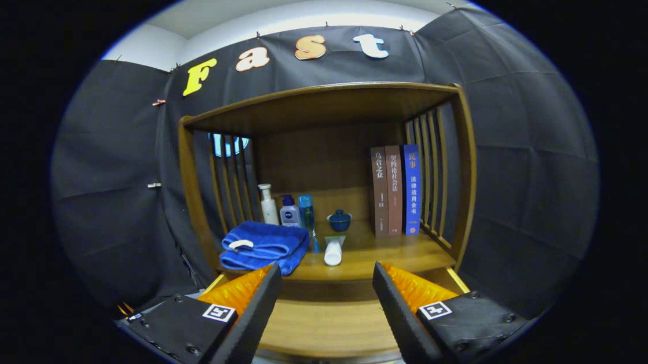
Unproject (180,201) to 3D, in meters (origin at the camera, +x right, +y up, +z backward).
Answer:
(-0.995, -0.135, -1.032)

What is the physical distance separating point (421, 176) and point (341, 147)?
0.279 meters

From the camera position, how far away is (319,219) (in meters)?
0.649

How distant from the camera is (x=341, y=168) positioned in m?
0.621

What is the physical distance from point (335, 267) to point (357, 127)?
48.7 centimetres

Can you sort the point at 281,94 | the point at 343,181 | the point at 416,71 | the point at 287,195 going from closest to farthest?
1. the point at 281,94
2. the point at 287,195
3. the point at 343,181
4. the point at 416,71

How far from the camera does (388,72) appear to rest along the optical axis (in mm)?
941

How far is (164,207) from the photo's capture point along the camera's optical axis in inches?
38.76

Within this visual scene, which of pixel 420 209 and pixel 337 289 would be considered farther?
pixel 420 209

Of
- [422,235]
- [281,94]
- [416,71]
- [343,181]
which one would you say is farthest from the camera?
[416,71]

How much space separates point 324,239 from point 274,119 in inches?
14.85

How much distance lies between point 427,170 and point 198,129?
574 mm

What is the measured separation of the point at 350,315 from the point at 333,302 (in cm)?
5.4

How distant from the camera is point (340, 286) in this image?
13.77 inches

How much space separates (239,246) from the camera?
0.354 metres

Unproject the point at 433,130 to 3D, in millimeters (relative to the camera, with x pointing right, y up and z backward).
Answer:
(267, 149, -396)

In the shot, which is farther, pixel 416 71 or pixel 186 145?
pixel 416 71

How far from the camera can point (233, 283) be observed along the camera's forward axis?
0.096m

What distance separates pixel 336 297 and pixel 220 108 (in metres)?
0.513

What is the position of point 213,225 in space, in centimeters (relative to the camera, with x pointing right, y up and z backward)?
(-73.4, -31.9, -107.2)

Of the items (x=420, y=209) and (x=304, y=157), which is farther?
(x=304, y=157)

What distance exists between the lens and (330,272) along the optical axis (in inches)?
13.04

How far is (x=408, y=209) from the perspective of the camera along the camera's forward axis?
0.439 meters
